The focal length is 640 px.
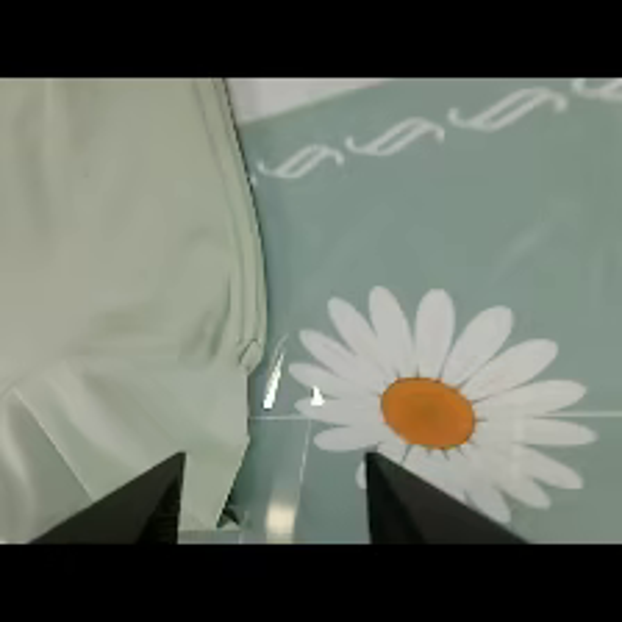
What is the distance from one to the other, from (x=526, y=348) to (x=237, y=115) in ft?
0.470

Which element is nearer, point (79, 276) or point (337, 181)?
point (337, 181)

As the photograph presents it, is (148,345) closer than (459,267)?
No

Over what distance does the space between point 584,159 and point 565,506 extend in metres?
0.163

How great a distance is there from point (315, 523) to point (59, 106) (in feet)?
0.851

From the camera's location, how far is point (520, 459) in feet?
0.934

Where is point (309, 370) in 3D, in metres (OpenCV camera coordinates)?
(0.019, 0.012, 0.300)

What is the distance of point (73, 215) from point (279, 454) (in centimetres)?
16.3

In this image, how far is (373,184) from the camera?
0.234 meters

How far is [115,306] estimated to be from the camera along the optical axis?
32.3 cm

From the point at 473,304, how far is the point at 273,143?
0.098 meters

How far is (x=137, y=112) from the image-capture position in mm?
259

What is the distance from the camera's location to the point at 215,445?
0.354 m

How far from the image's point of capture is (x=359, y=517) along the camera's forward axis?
1.169ft

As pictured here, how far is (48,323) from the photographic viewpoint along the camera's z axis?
35.1cm

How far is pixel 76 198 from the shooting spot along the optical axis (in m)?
0.297

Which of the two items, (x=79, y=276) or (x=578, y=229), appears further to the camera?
(x=79, y=276)

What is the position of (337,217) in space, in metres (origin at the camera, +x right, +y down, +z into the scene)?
(0.026, -0.050, 0.247)

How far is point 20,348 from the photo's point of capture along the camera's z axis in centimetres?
37.5

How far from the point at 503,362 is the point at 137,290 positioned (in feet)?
0.561

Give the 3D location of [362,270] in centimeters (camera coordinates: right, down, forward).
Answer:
(3.7, -3.0, 25.5)
